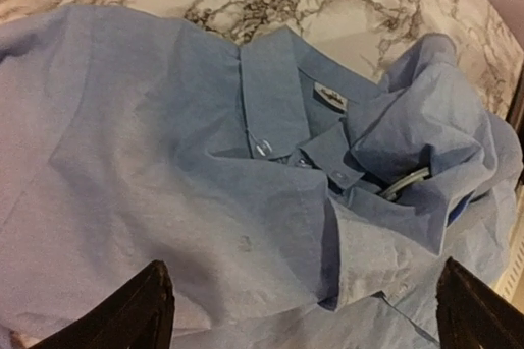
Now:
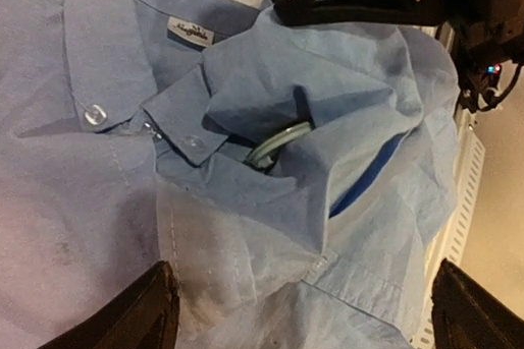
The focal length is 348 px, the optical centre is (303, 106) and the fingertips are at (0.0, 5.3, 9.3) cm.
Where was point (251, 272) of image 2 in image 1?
[396, 263]
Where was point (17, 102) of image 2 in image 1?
[199, 127]
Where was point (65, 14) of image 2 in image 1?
[242, 67]
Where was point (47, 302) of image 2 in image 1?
[236, 275]
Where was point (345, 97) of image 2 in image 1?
[454, 152]
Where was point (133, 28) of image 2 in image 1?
[296, 88]
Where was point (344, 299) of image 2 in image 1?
[414, 322]
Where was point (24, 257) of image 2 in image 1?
[217, 242]
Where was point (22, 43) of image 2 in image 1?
[205, 82]
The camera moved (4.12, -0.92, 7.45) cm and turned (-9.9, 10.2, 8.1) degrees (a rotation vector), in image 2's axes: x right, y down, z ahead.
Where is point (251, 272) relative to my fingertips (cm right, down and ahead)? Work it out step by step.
Match in image 1: (396, 263)
Lens distortion: too large to triangulate
Depth by eye ≈ 9.9 cm
Right of the camera ≈ -1.6 cm
Down from the camera ≈ 5.2 cm
Offset = (right, down, depth) - fingertips = (-1.6, 5.2, 9.9) - (0.0, 5.3, 9.3) = (-1.6, -0.1, 0.6) cm
If I closed now, would that point be between the fingertips? maybe
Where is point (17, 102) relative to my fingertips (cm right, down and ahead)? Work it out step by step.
Match in image 1: (199, 127)
Lens distortion: too large to triangulate
Depth by eye ≈ 14.2 cm
Right of the camera ≈ -15.2 cm
Down from the camera ≈ -0.2 cm
Offset = (right, down, depth) - fingertips = (-15.2, -0.2, 14.2) - (0.0, 5.3, 9.3) = (-15.2, -5.5, 4.9) cm
If I closed now, would that point be between the fingertips? no
